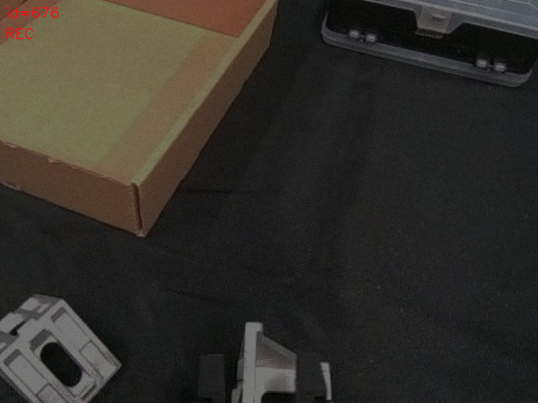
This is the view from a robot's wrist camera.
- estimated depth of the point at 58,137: 286 mm
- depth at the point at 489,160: 329 mm
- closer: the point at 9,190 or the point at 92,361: the point at 92,361
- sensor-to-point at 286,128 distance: 323 mm
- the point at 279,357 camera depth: 167 mm
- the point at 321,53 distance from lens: 382 mm
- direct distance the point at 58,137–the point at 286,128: 142 mm
